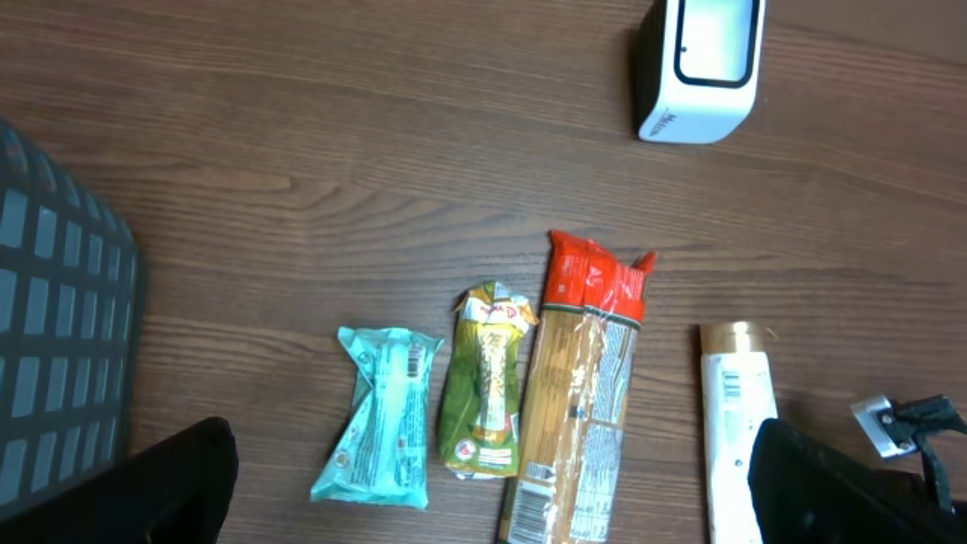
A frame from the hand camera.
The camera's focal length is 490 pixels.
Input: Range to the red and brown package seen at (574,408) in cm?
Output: 36.1 cm
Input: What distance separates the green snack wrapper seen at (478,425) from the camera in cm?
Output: 34.3 cm
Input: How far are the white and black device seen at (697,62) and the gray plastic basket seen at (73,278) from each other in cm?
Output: 46.0 cm
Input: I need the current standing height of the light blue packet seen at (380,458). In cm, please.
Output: 3.6 cm
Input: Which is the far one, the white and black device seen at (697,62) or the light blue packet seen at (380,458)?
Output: The white and black device
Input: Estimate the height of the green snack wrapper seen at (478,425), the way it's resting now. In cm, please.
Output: 5.6 cm
